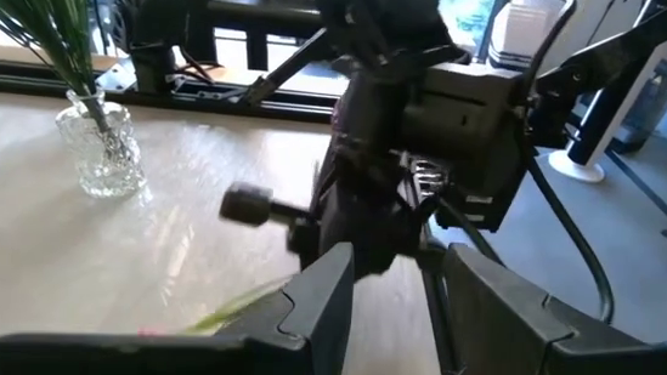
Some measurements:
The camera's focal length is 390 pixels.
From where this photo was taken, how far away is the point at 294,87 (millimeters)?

666 millimeters

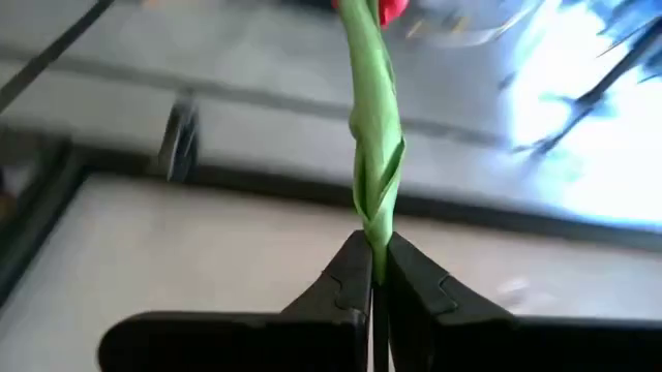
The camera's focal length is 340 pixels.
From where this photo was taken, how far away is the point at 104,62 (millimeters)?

1627 millimeters

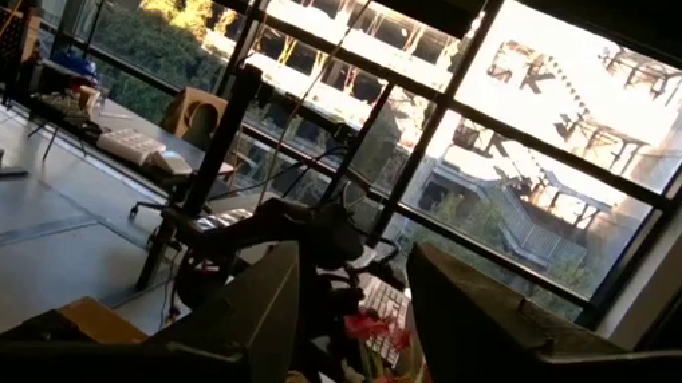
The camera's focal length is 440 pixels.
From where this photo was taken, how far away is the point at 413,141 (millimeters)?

3387 millimeters

